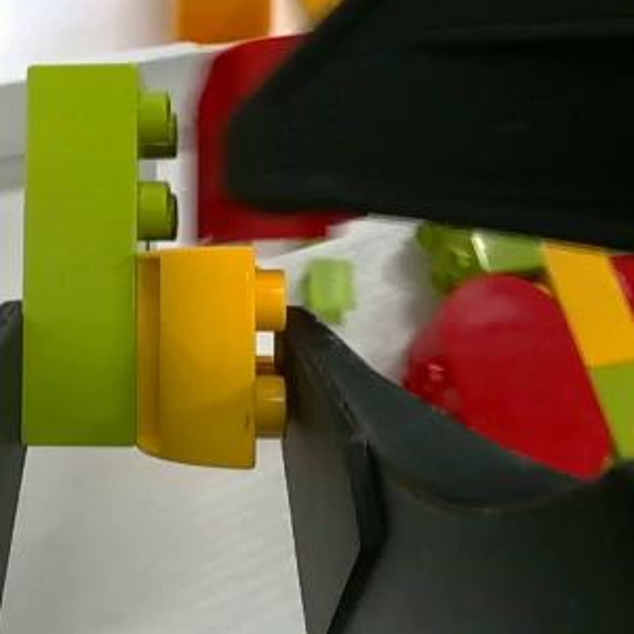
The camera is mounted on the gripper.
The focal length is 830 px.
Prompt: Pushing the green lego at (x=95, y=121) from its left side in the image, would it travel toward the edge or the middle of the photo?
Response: The middle.

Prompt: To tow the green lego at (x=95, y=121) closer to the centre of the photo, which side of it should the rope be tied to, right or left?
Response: Right.

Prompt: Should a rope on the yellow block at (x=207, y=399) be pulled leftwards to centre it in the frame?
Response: No.

